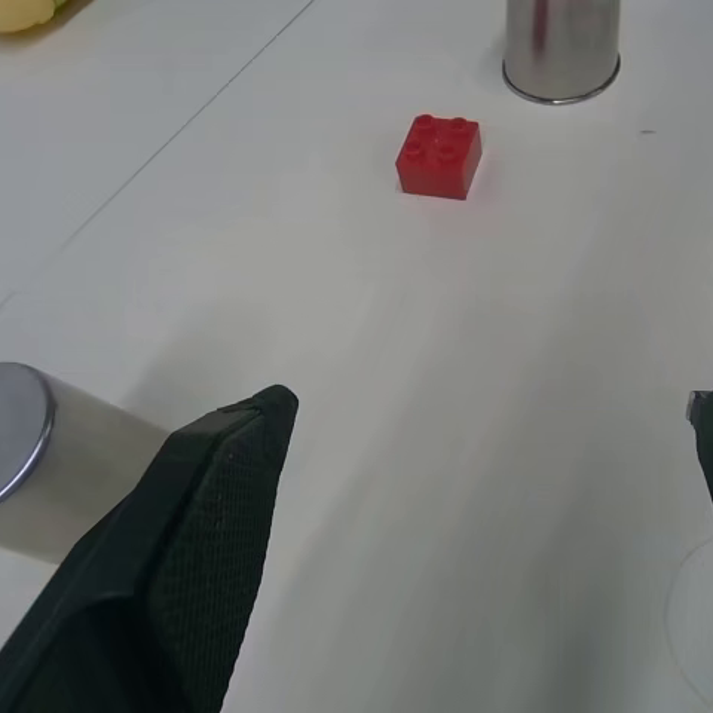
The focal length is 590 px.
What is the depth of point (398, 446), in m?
0.218
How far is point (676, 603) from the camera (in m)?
0.174
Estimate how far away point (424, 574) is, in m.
0.194
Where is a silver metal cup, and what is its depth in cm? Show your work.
Position in the image: (563, 58)
Endpoints: (505, 51), (618, 51)
Size in the image = 618 - 505 = 113 px
Actual size ≈ 5.5 cm
Distance from the camera = focal length × actual size / size in the image = 590 × 5.5 / 113 = 28.7 cm
